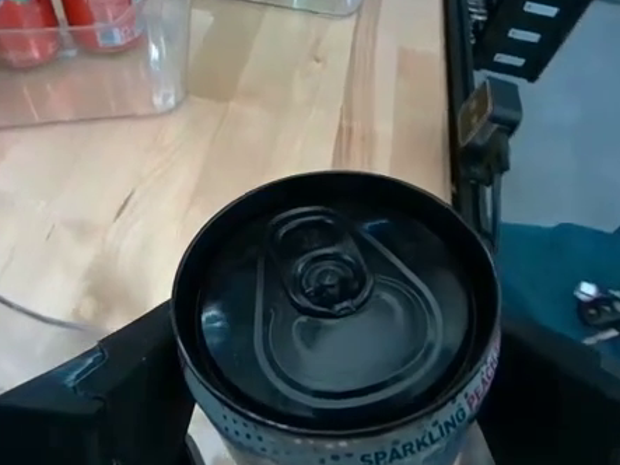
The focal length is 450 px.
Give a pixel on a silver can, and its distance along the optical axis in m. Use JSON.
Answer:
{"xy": [336, 313], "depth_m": 0.078}

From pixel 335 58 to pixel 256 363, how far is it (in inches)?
16.59

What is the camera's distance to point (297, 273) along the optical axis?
0.08m

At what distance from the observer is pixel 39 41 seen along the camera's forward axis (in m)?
0.30

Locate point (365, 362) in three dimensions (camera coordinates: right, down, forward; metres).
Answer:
(0.009, 0.021, 0.073)

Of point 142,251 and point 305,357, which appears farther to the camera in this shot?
point 142,251

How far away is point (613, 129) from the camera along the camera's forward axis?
5.475 ft

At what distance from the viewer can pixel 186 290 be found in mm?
84

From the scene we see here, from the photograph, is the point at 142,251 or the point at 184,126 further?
the point at 184,126

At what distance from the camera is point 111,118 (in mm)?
354

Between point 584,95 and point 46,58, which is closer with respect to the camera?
point 46,58

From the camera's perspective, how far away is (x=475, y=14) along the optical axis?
0.77 metres

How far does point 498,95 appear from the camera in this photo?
36.2cm

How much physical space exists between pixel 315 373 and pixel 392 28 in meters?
0.49

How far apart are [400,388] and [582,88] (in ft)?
6.72

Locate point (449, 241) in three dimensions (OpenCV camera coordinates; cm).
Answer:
(2.6, 0.2, 8.6)

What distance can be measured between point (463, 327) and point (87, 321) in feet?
0.83

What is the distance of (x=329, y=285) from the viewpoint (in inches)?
3.18
